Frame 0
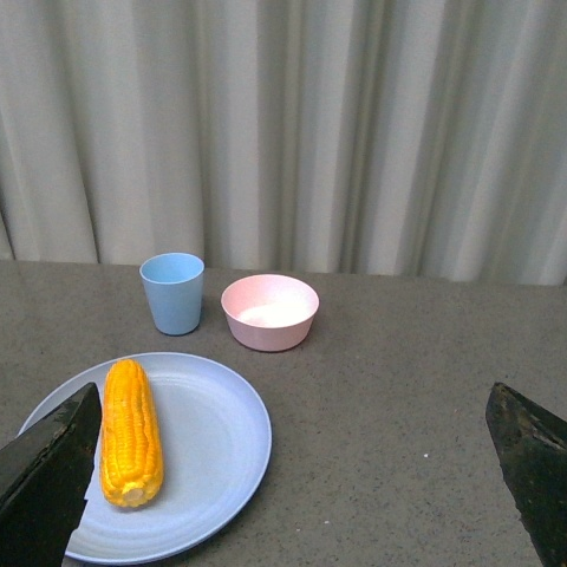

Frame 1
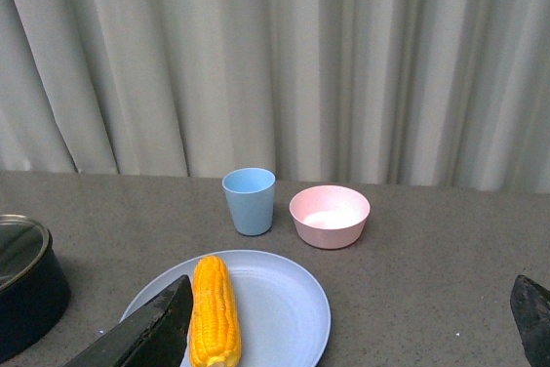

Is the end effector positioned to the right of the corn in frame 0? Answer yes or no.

yes

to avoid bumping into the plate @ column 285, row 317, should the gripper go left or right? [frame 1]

right

